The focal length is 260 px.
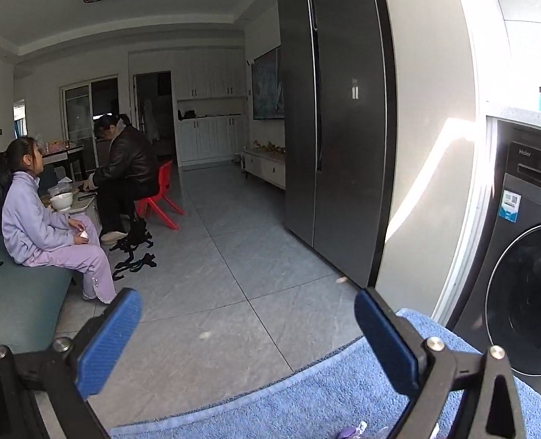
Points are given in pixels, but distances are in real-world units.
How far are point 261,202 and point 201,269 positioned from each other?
4.036 feet

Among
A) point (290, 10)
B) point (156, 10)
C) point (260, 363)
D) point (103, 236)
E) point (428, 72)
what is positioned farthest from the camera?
point (156, 10)

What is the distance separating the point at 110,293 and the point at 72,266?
248mm

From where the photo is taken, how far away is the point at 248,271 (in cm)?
147.6

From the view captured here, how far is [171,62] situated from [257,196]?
9.704ft

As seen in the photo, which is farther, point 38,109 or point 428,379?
point 38,109

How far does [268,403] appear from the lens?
0.987 ft

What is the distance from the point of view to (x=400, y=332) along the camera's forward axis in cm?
7.6

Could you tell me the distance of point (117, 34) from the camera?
2.706 meters

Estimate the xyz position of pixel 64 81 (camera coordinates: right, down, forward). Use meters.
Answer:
(-3.369, -2.313, 2.810)

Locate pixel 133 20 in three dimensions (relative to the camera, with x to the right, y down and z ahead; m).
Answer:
(-1.918, -2.918, 2.530)

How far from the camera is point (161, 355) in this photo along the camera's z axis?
870 millimetres

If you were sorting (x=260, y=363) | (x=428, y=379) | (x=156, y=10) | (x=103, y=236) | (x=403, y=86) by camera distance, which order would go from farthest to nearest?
(x=156, y=10) → (x=103, y=236) → (x=260, y=363) → (x=403, y=86) → (x=428, y=379)

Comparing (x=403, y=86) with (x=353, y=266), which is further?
(x=353, y=266)

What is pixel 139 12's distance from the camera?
2.390m

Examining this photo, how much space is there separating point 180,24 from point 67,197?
10.634 ft

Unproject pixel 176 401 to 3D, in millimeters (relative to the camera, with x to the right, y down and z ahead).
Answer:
(-308, 634, 686)

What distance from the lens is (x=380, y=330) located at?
0.085 metres

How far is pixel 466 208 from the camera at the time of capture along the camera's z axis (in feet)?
1.995

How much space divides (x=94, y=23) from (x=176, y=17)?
126.1 cm

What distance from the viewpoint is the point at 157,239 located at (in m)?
1.868

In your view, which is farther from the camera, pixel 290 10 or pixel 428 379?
pixel 290 10

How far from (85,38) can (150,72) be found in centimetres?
134.7
